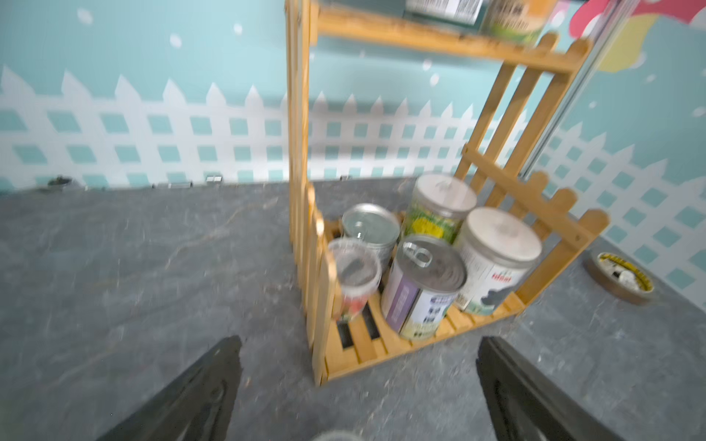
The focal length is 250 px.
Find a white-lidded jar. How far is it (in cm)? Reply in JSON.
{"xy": [498, 245], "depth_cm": 26.2}
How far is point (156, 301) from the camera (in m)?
0.28
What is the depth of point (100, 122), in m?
0.39
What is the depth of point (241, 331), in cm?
27.4
